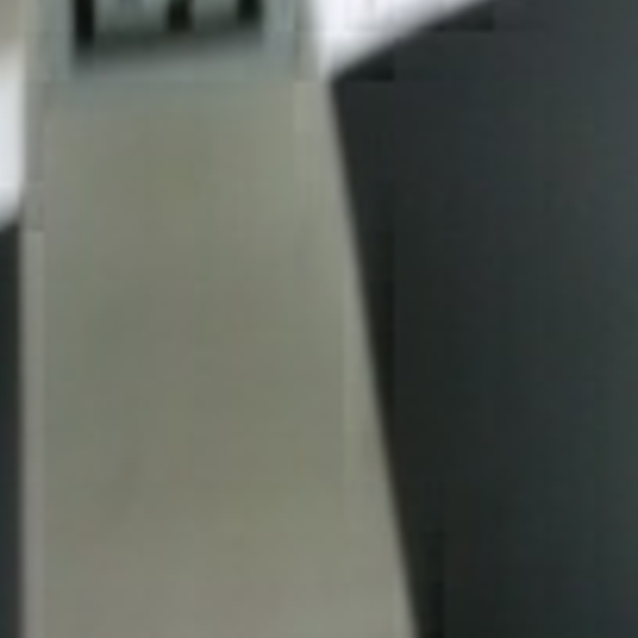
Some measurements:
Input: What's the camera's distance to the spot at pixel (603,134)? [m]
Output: approximately 0.272 m
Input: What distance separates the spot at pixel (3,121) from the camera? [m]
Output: approximately 0.194 m
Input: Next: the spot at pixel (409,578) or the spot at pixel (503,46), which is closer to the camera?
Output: the spot at pixel (503,46)
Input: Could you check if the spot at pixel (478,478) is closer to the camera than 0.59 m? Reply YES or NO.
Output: YES
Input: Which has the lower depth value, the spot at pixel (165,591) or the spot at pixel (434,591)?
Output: the spot at pixel (165,591)
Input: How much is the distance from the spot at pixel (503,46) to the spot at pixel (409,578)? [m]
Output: approximately 0.126 m
